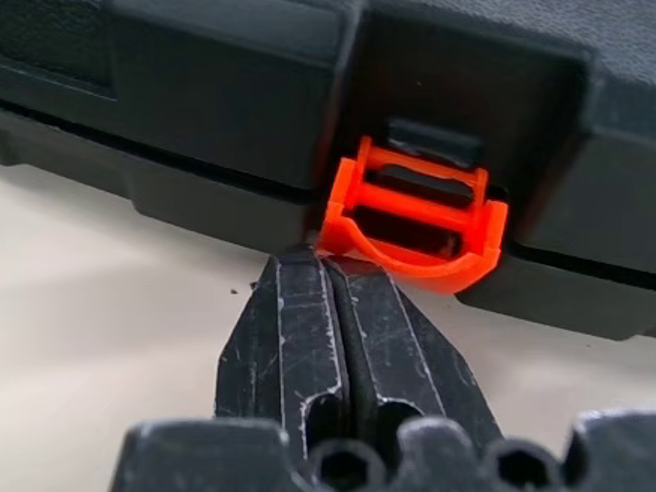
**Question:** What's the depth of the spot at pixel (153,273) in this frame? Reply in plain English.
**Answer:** Measured from the camera, the spot at pixel (153,273) is 0.130 meters away.

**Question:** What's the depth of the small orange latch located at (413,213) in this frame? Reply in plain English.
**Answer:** Measured from the camera, the small orange latch located at (413,213) is 0.101 meters away.

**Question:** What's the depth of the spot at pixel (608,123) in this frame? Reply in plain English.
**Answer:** Measured from the camera, the spot at pixel (608,123) is 0.088 meters away.

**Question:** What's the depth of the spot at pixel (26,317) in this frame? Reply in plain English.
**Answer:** Measured from the camera, the spot at pixel (26,317) is 0.120 meters away.

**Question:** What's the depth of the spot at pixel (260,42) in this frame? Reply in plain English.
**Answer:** Measured from the camera, the spot at pixel (260,42) is 0.087 meters away.

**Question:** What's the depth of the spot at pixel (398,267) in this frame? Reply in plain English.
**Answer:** Measured from the camera, the spot at pixel (398,267) is 0.096 meters away.

